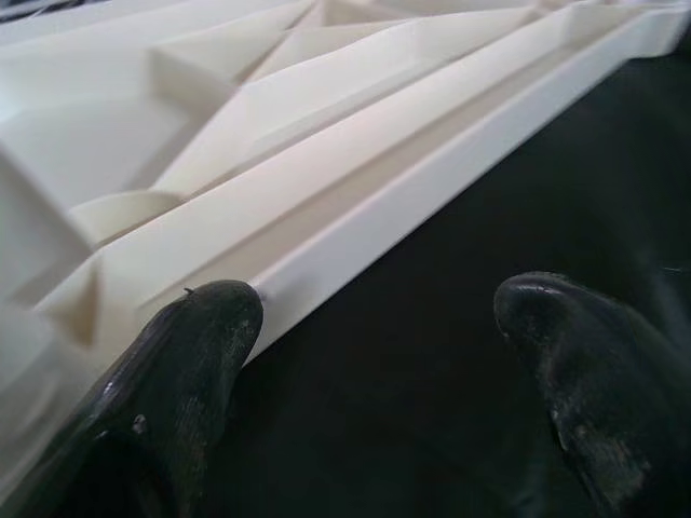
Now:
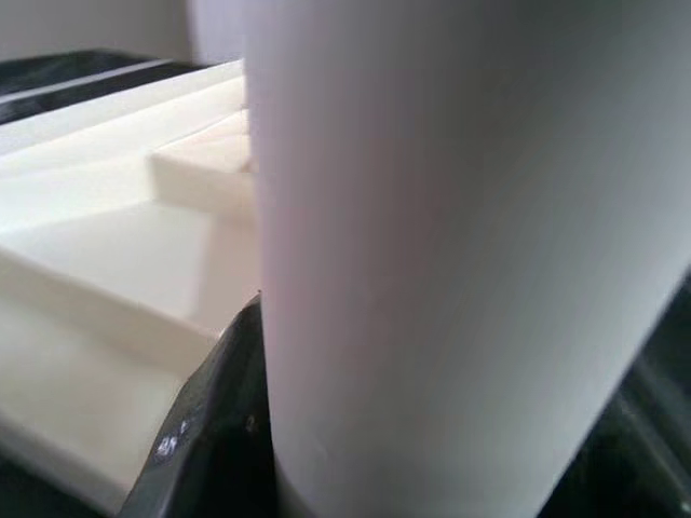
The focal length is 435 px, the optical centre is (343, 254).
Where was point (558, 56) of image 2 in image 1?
out of view
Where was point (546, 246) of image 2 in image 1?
out of view
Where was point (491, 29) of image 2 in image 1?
out of view
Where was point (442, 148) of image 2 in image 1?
out of view
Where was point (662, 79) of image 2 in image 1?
out of view
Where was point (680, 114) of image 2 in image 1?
out of view
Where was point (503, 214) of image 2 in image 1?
out of view
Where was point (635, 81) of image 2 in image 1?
out of view
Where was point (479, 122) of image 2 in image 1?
out of view
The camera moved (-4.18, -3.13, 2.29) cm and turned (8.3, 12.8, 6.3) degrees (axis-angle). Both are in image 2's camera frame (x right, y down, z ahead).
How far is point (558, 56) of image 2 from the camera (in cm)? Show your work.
Match in image 1: out of view, so can't triangulate
Estimated depth ≈ 3.9 cm
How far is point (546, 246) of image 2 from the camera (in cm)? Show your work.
Match in image 1: out of view, so can't triangulate
Estimated depth ≈ 4.7 cm
